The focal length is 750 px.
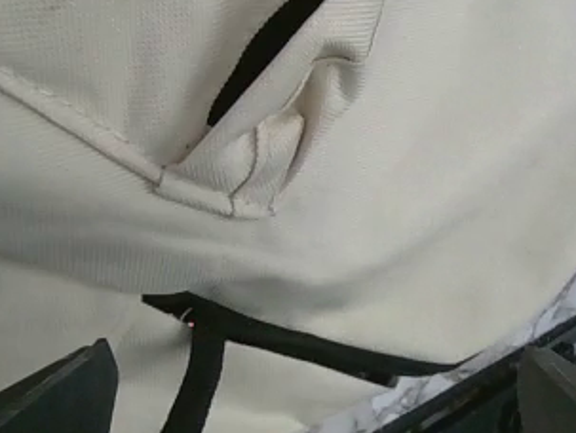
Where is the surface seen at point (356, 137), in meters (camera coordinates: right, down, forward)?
(0.019, -0.021, 0.204)

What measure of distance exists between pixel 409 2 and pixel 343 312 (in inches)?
3.95

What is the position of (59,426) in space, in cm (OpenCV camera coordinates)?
(-3.7, 3.4, 12.2)

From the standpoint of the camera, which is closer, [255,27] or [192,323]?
[255,27]

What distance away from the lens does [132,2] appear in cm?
14.7

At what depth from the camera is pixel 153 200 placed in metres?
0.167

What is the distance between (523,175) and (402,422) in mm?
191

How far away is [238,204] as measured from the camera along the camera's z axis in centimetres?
18.0

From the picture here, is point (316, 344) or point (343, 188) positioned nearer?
point (343, 188)

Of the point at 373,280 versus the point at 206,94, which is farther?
the point at 373,280

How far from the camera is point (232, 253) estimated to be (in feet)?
0.611

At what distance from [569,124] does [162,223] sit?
0.162 meters

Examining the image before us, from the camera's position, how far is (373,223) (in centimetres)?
21.9

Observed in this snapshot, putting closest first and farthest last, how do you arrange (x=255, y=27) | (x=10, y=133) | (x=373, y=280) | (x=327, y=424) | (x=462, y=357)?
1. (x=10, y=133)
2. (x=255, y=27)
3. (x=373, y=280)
4. (x=462, y=357)
5. (x=327, y=424)

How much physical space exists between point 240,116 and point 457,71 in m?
0.091

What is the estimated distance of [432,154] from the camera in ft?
0.751

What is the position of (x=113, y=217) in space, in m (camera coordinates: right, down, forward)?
(-0.037, 0.000, 0.164)

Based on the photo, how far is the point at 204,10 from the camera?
6.15 inches

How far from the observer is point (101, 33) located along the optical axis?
147 millimetres

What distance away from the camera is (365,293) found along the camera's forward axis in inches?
9.56

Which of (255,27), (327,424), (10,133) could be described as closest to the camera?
(10,133)

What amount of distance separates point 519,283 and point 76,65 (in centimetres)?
20.7

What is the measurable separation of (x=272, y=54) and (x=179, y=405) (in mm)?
100
